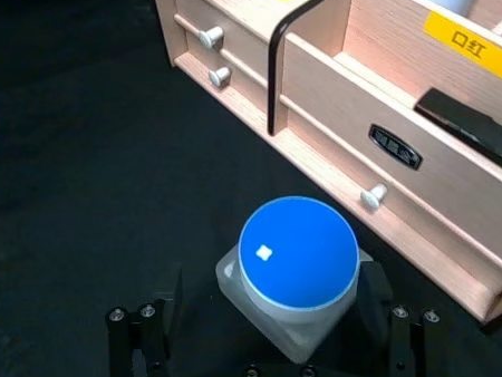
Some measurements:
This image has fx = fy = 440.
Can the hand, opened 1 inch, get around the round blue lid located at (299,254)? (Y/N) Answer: N.
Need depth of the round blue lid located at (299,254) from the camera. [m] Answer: 0.198 meters.
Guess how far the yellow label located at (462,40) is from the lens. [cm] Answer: 21.7 centimeters.
